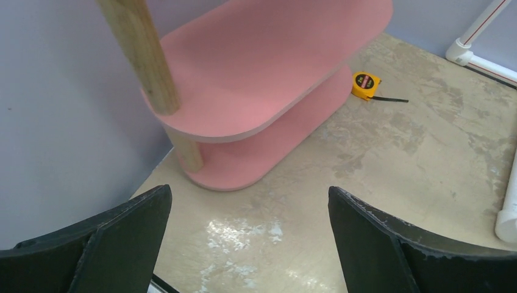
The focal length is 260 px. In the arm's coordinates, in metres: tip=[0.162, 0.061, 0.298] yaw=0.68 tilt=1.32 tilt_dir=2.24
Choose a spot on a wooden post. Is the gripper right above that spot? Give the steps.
Wooden post: pixel (126, 13)
Where the gripper would land: (248, 251)
Gap right in the picture ≈ -0.084 m
Gap up in the picture ≈ 0.111 m
Picture right, in the arm's axes = (cos(yaw), sin(yaw)) = (cos(0.68), sin(0.68)) = (0.778, 0.629)
Picture up, in the arm's axes = (-sin(yaw), cos(yaw)) = (-0.629, 0.778)
Move = gap right * picture right + gap up * picture up = -0.084 * (0.778, 0.629) + 0.111 * (-0.629, 0.778) = (-0.135, 0.034) m
New position = tip + move = (0.162, 0.061) + (-0.135, 0.034) = (0.027, 0.095) m
Distance to move = sqrt((-0.135)^2 + 0.034^2) = 0.139 m
Lined up (within 0.02 m)? 0.139 >= 0.02, so no
